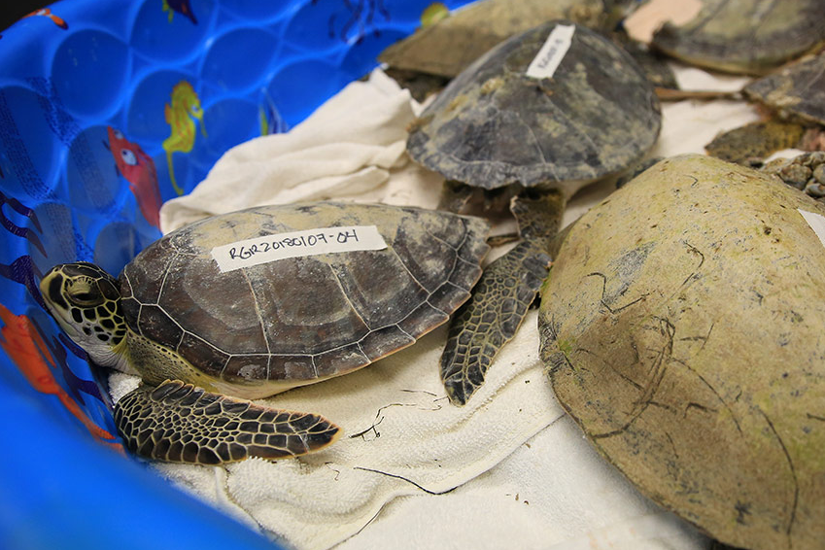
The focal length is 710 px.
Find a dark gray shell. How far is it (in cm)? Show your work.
Pixel: (301, 291)
Endpoints: (123, 311), (480, 269)
Span in pixels = √((480 − 123)² + (311 − 269)²) = 359 px
True span ≈ 29.3 cm
Distance = focal length × true span / span in pixels = 710 × 29.3 / 359 = 57.9 cm
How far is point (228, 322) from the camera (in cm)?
56.5
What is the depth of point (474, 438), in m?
0.57
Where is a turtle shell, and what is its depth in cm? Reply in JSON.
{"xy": [783, 384], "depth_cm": 44.3}
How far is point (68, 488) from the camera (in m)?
0.34
